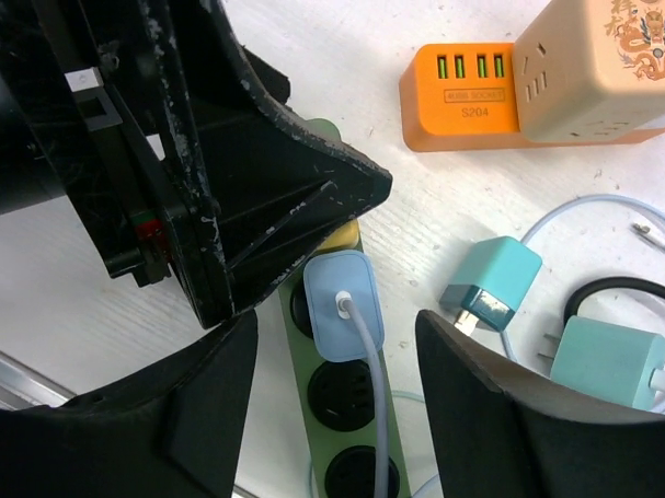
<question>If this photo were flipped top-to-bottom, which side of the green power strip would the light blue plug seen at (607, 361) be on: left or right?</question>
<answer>Right</answer>
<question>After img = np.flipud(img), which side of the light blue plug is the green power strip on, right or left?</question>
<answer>Left</answer>
